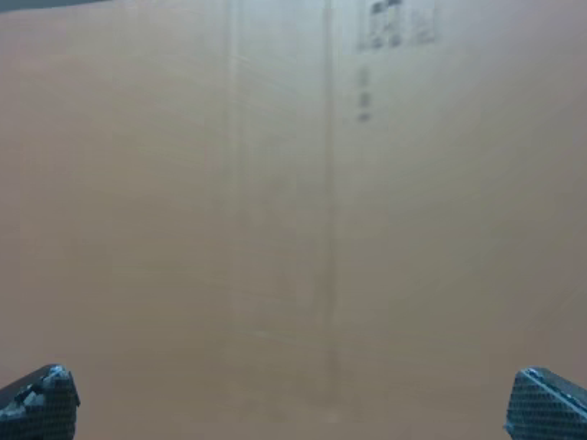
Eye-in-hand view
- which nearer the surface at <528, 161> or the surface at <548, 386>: The surface at <548, 386>.
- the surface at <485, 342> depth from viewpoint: 58.3 cm.
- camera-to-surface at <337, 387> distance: 63.1 cm.
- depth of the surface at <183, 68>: 71.3 cm.
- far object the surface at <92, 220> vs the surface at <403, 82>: The surface at <92, 220>.
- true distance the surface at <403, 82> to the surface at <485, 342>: 35.2 cm.
